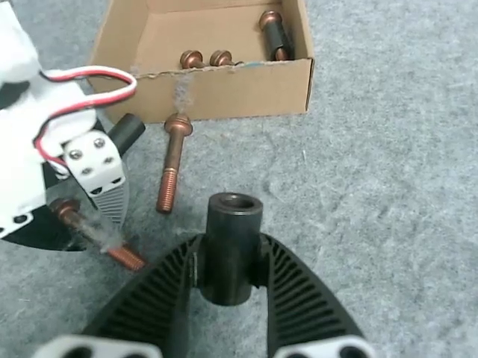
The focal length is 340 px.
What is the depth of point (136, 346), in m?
0.07
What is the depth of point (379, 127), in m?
0.25
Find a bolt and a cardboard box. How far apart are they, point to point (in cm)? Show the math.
Bolt: at (178, 126), depth ≈ 24.3 cm
Cardboard box: at (145, 35), depth ≈ 32.2 cm
Difference across the image ≈ 11.0 cm
Depth difference = 32.2 − 24.3 = 7.9 cm
Total distance = √(difference across the image² + depth difference²) = √(11.0² + 7.9²) = 13.5 cm
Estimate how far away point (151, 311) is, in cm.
8.4
